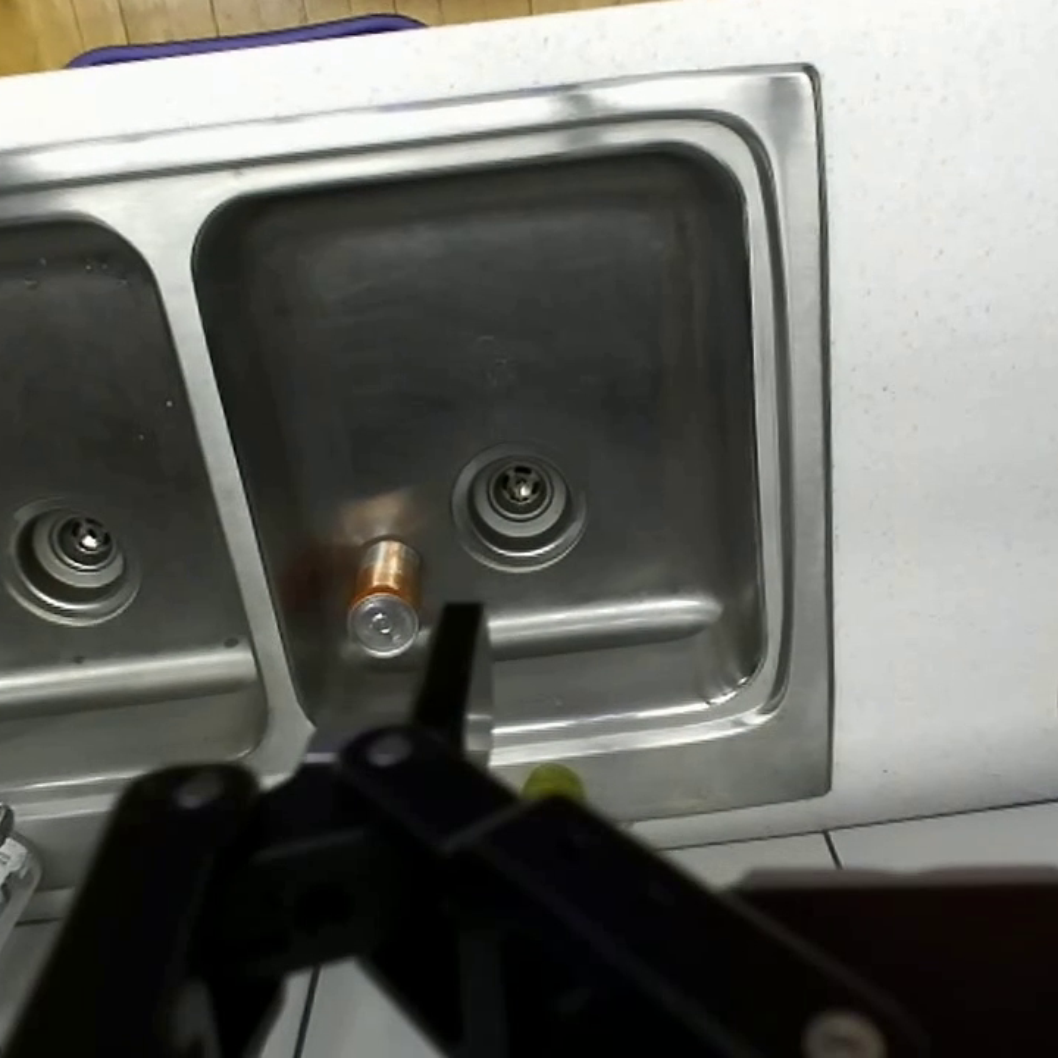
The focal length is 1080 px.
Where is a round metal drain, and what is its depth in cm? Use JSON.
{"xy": [72, 578], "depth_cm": 92.1}
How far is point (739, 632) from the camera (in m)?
0.859
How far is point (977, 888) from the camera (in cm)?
9.6
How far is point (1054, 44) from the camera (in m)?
0.647
